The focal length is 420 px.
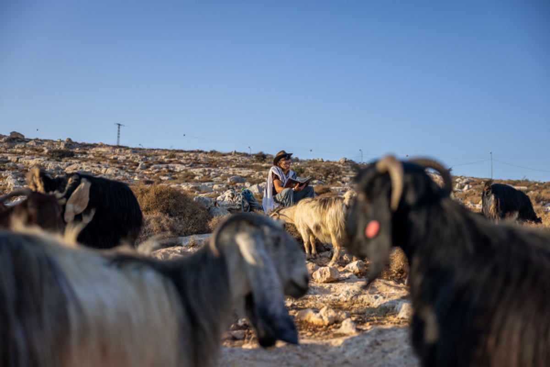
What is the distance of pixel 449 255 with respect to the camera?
230 centimetres

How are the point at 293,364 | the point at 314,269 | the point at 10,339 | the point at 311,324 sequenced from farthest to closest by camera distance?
the point at 314,269
the point at 311,324
the point at 293,364
the point at 10,339

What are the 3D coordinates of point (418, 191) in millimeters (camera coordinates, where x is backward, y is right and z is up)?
(-2428, 833, -46)

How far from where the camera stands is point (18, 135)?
56031 millimetres

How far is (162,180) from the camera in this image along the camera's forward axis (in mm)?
28672

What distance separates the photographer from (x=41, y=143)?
50406mm

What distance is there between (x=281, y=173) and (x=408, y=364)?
23.9ft

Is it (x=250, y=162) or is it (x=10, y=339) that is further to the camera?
(x=250, y=162)

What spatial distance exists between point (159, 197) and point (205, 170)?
22.2 metres

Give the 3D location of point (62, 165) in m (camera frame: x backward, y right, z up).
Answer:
(-32.59, -16.53, 1.37)

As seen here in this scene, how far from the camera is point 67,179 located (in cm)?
514

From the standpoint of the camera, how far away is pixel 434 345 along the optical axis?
2.23 m

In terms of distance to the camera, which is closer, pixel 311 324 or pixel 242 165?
pixel 311 324

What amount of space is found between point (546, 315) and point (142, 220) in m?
5.15

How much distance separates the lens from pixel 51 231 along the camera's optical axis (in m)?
3.47

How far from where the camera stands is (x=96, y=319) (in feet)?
6.79

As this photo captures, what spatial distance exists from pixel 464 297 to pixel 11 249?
2.30 meters

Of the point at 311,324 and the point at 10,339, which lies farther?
the point at 311,324

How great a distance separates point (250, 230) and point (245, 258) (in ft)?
0.66

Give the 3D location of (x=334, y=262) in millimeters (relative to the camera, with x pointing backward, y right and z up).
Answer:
(-9258, 1322, -1747)

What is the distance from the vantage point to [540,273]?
85.9 inches

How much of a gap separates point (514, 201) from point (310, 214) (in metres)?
4.05

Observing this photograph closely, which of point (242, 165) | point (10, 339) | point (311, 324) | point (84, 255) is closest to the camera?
point (10, 339)
